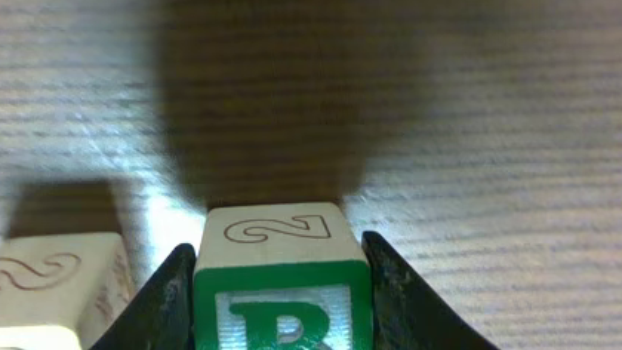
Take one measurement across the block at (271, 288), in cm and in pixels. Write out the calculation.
Physical size ≈ 3.0 cm
Opposite edges: (193, 288), (370, 288)
Size in the image = 370 − 193 = 177 px
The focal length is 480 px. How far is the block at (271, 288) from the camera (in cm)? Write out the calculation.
Distance = focal length × physical size / size in the image = 480 × 3.0 / 177 = 8.1 cm
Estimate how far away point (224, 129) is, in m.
0.10
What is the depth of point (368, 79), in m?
0.10
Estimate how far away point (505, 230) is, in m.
0.11
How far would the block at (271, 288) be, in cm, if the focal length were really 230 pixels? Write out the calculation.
Distance = focal length × physical size / size in the image = 230 × 3.0 / 177 = 3.9 cm
